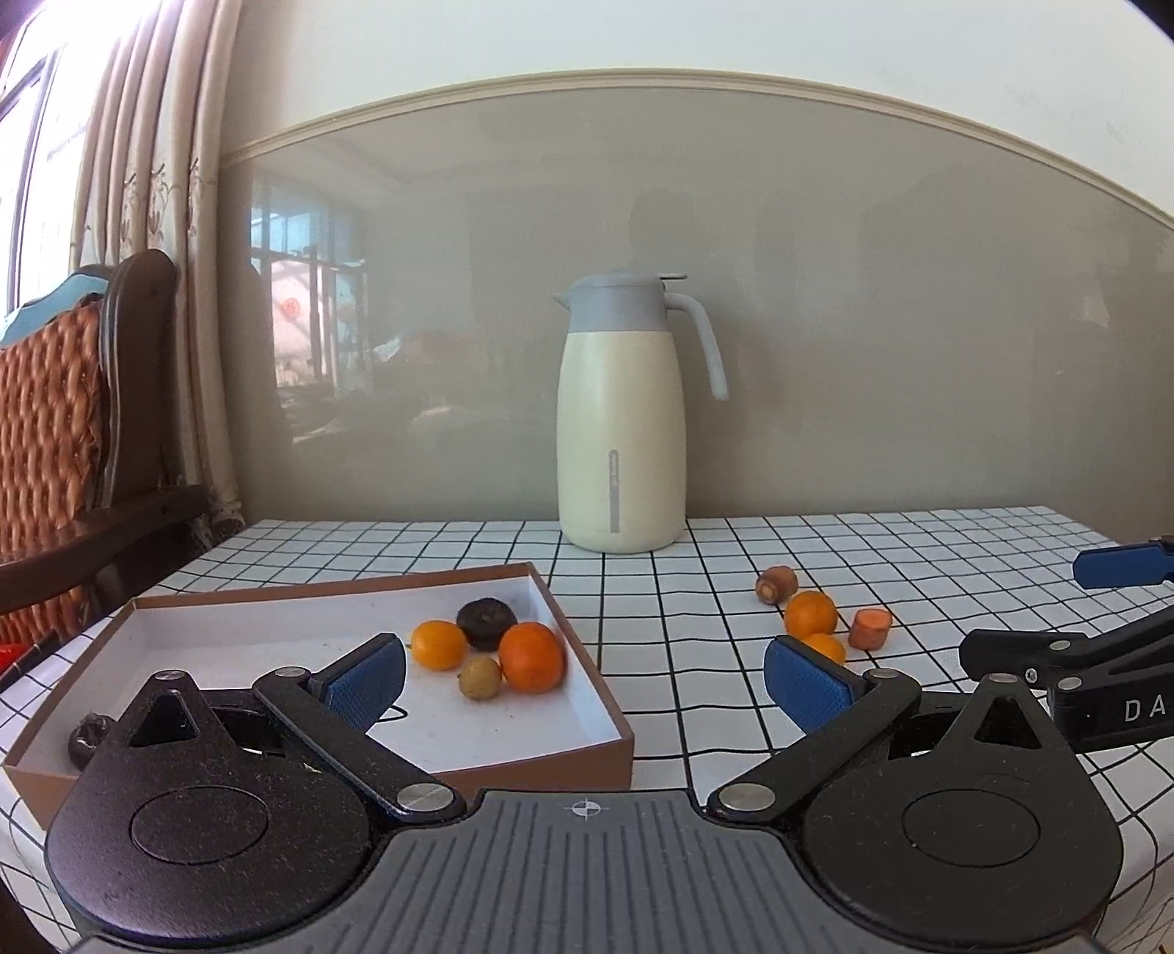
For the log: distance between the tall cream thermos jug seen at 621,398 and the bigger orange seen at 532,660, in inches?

about 11 in

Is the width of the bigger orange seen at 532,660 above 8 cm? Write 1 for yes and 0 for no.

0

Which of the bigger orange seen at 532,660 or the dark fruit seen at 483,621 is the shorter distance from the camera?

the bigger orange

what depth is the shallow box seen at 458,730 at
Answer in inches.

about 11 in

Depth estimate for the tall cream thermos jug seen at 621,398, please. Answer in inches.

about 20 in

